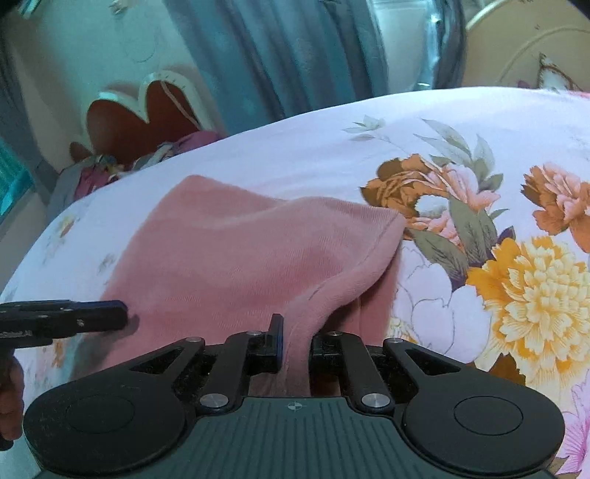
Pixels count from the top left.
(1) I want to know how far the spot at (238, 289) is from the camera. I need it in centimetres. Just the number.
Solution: 17.3
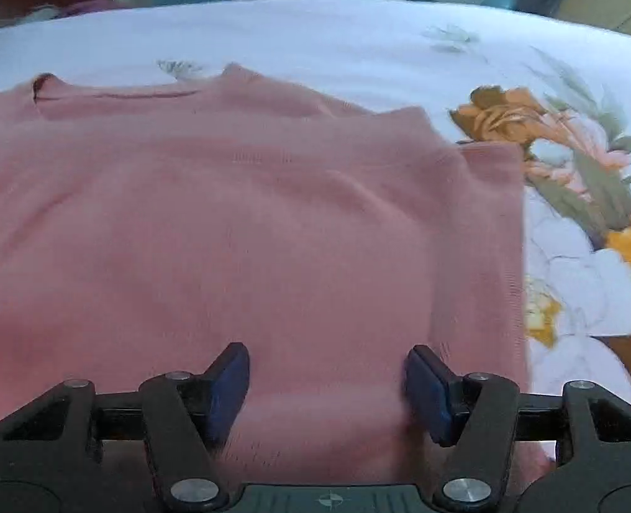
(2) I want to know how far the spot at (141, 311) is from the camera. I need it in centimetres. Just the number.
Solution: 15.8
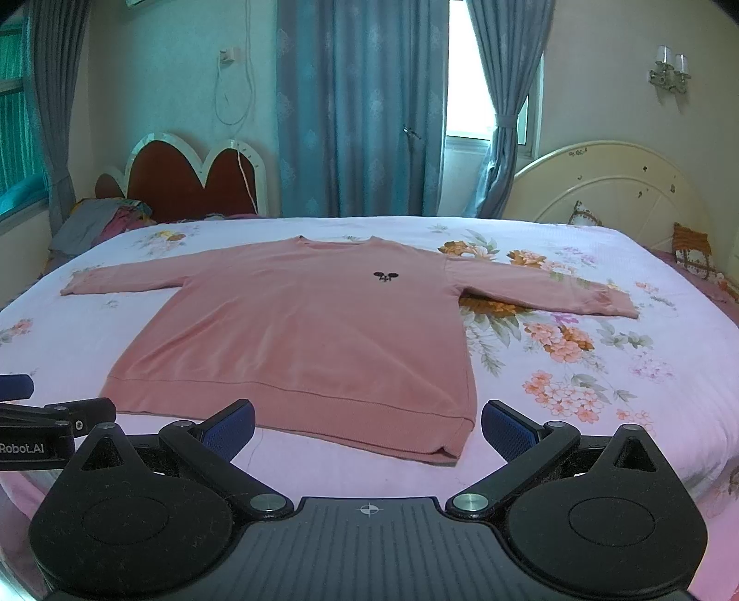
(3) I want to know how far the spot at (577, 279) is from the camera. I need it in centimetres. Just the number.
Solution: 64.5
